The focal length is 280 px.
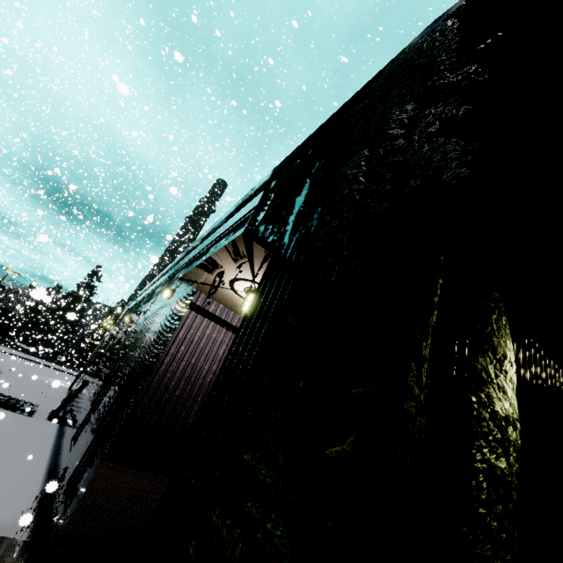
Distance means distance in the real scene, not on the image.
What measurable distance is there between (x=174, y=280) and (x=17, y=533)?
794cm

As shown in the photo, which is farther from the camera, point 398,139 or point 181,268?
point 181,268

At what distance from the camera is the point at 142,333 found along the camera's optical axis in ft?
29.8

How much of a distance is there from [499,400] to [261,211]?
4.71 meters

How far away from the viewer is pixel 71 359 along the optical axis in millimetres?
48094

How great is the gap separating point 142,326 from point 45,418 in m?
7.92

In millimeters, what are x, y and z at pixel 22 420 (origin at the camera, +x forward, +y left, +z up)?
(11281, 10382, -5552)

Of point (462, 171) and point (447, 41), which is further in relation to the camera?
point (447, 41)

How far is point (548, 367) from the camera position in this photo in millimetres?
3416

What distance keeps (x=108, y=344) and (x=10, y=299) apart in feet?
175

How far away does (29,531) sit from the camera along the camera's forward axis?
5223mm

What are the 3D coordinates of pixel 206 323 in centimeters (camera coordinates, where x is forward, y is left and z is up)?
(620, 166, -92)

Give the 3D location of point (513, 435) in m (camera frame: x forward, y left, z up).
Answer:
(1.97, -1.62, -1.08)

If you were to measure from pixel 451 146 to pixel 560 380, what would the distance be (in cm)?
378

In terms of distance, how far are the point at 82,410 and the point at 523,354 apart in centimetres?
1301

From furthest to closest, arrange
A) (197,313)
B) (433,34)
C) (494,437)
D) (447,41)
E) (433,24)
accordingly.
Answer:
(197,313) → (433,24) → (433,34) → (447,41) → (494,437)

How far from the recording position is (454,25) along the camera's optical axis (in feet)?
8.90

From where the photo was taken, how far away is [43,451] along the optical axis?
9062mm

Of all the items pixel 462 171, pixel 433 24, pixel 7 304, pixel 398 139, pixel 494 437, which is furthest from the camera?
pixel 7 304

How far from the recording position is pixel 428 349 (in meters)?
1.46

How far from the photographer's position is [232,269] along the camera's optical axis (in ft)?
15.4

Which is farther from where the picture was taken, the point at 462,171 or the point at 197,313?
the point at 197,313

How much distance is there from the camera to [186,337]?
5.91m
